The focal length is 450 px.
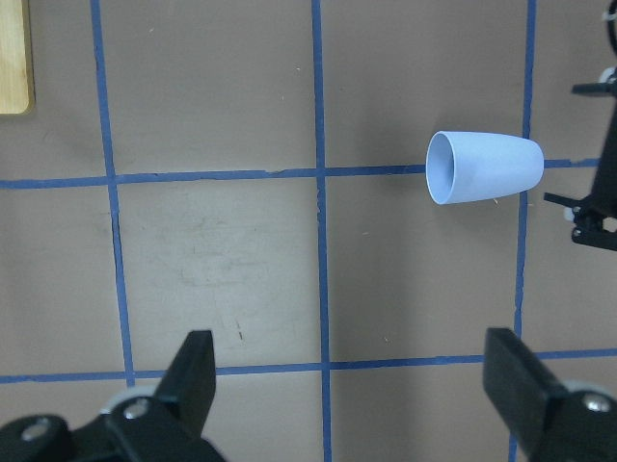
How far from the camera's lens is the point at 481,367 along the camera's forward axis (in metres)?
0.559

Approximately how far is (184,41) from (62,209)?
9.21 inches

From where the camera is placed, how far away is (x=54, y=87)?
1.613ft

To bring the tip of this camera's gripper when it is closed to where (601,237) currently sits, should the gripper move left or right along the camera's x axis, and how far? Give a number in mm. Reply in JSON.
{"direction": "right", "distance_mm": 225}

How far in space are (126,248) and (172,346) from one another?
129 millimetres

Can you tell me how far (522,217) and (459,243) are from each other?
8.0 cm

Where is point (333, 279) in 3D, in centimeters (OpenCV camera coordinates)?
(2.0, 6.0, 53.5)

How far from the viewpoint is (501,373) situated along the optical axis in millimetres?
131

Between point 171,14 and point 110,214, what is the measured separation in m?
0.230

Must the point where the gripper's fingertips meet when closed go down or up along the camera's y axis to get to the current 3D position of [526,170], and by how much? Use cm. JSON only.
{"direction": "up", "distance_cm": 9.9}

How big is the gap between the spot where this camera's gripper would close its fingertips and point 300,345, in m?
0.401

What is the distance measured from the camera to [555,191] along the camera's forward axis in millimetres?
529

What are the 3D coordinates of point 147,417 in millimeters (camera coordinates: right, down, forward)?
(-36, 40, 96)

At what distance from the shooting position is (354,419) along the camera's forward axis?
22.16 inches

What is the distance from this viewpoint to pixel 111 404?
549 mm

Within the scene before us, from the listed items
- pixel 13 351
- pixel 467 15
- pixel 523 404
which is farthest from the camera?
pixel 13 351

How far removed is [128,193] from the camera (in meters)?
0.512

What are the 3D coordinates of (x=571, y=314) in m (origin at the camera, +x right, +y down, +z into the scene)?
(0.313, 0.104, 0.553)

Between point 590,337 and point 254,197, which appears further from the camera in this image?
point 590,337

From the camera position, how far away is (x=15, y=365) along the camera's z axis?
0.537 m

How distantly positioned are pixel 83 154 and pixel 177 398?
0.472 meters

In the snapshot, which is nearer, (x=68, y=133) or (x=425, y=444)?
(x=68, y=133)

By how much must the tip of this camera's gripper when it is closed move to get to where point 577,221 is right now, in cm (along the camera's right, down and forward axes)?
(21.8, -4.5, 23.5)

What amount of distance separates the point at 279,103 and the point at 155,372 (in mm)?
351

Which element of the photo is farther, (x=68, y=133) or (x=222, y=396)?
(x=222, y=396)

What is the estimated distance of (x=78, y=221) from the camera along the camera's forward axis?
0.514 m

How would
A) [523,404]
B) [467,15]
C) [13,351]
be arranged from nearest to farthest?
1. [523,404]
2. [467,15]
3. [13,351]
